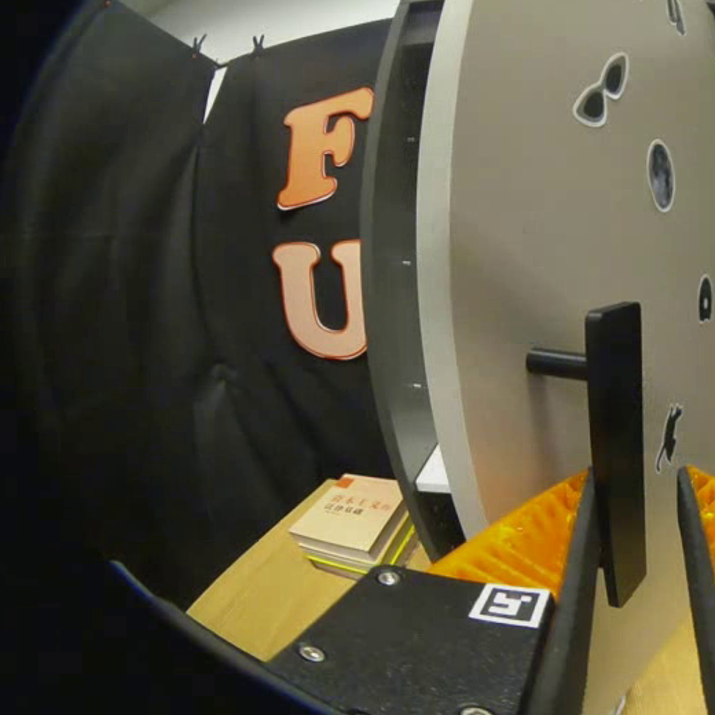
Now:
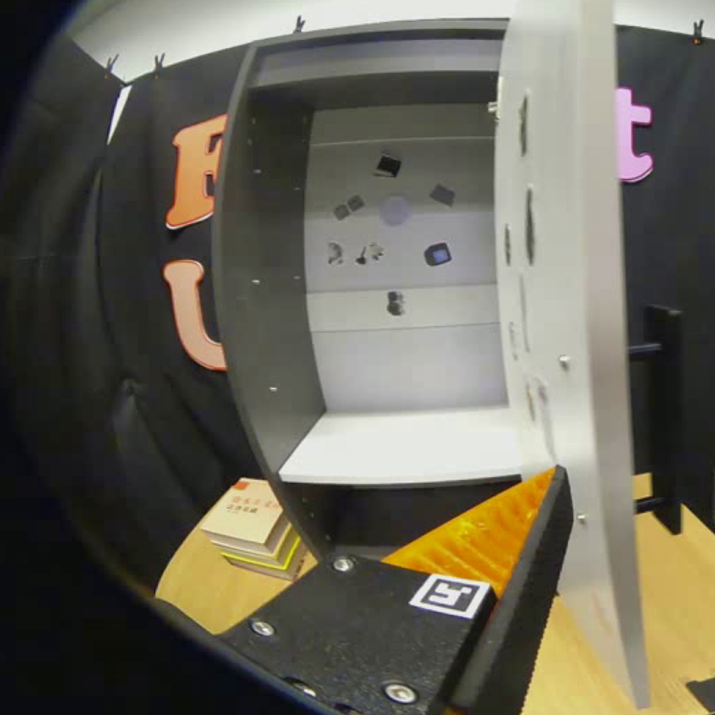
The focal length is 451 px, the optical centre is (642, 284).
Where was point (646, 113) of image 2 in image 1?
out of view
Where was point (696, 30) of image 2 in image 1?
out of view
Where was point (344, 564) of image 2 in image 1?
on the gripper
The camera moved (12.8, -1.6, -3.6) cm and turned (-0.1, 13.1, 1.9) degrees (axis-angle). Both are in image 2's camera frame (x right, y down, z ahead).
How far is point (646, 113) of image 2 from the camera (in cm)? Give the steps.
Match in image 1: out of view, so can't triangulate
Depth ~ 116.6 cm
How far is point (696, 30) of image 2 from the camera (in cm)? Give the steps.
Match in image 1: out of view, so can't triangulate
Depth ~ 124.7 cm
